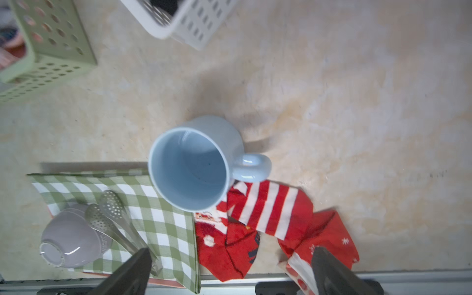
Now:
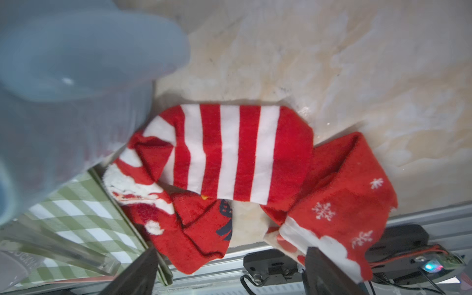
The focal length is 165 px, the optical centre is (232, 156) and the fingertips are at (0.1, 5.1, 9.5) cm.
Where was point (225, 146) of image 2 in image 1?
[267, 201]
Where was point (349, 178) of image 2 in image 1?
[330, 234]
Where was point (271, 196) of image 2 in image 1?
[287, 235]
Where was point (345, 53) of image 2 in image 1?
[329, 175]
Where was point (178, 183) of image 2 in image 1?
[234, 215]
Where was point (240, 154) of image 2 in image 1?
[274, 207]
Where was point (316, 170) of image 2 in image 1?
[313, 225]
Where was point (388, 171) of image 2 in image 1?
[352, 236]
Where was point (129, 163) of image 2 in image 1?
[221, 199]
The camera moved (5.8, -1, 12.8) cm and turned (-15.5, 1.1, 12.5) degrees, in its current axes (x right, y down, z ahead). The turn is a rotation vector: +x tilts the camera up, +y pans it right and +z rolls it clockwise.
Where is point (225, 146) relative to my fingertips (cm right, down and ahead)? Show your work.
Same point in image 1: (267, 201)
Lens distortion: small
With the camera's turn undone = (267, 201) rotated by (15.5, -1.1, -12.5) degrees = (267, 148)
Disparity in x = 267 - 225 = 42 px
Pixels from centre = 267 - 232 = 35 px
Depth = (focal length × move right - pixels from centre × move ahead) / disparity = (165 × 5.8 - 35 × 12.8) / 42 = (957 - 448) / 42 = 509 / 42 = 12.1 cm
Right of the camera = (x - centre x) × depth / focal length = (225 - 232) × 12.1 / 165 = -0.5 cm
Down from the camera = (y - centre y) × depth / focal length = (146 - 156) × 12.1 / 165 = -0.7 cm
From the fingertips = (right, down, depth) - fingertips = (-0.5, -0.7, 12.1) - (0.1, 5.1, 9.5) = (-0.6, -5.8, 2.6) cm
Would closing now pinch that exact spot? no
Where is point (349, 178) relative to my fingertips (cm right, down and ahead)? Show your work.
Same point in image 1: (330, 234)
Lens distortion: small
With the camera's turn undone = (330, 234) rotated by (15.5, -1.1, -12.5) degrees = (328, 164)
Disparity in x = 328 - 349 = -21 px
Pixels from centre = 328 - 232 = 96 px
Depth = (focal length × move right - pixels from centre × move ahead) / disparity = (165 × 5.8 - 96 × 12.8) / (-21) = (957 - 1228.8) / (-21) = -271.8 / (-21) = 12.9 cm
Right of the camera = (x - centre x) × depth / focal length = (349 - 232) × 12.9 / 165 = 9.1 cm
Down from the camera = (y - centre y) × depth / focal length = (178 - 156) × 12.9 / 165 = 1.7 cm
From the fingertips = (right, down, depth) - fingertips = (9.1, 1.7, 12.9) - (0.1, 5.1, 9.5) = (9.0, -3.4, 3.4) cm
Would closing now pinch that exact spot? no
